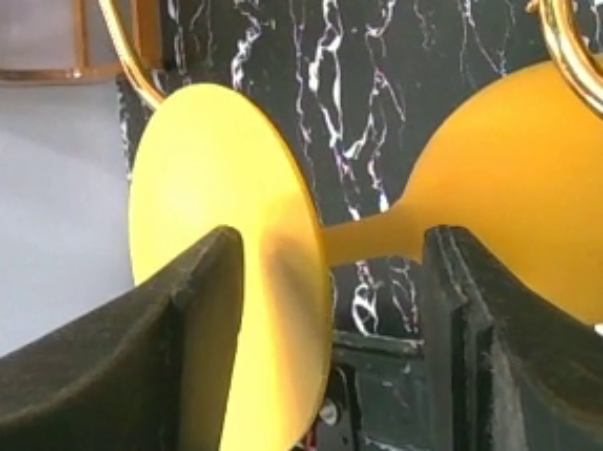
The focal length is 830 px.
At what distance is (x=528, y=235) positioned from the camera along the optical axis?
0.640 ft

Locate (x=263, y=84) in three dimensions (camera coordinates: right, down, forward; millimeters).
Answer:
(-28, -109, 637)

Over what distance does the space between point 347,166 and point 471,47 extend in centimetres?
14.3

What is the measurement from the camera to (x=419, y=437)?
0.55m

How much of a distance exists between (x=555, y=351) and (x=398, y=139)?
440 mm

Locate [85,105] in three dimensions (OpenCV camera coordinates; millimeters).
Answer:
(-230, -130, 901)

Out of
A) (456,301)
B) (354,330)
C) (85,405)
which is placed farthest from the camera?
(354,330)

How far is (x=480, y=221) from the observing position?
0.19 metres

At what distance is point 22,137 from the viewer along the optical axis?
0.87 meters

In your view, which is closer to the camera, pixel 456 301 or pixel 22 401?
pixel 22 401

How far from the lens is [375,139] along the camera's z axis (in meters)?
0.54

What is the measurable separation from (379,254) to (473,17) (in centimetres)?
29.5

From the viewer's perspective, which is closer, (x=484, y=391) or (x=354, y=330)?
(x=484, y=391)

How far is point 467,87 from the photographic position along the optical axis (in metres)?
0.46

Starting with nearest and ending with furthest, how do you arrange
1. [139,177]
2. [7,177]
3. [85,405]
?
1. [85,405]
2. [139,177]
3. [7,177]

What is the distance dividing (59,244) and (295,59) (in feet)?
1.35

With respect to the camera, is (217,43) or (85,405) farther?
(217,43)

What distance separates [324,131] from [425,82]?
11.0cm

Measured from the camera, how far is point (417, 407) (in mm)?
549

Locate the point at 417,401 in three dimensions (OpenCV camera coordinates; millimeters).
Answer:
(76, 114, 548)

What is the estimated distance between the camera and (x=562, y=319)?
0.316 ft

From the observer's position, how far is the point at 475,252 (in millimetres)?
125

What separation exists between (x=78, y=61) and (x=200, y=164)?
76.8 cm
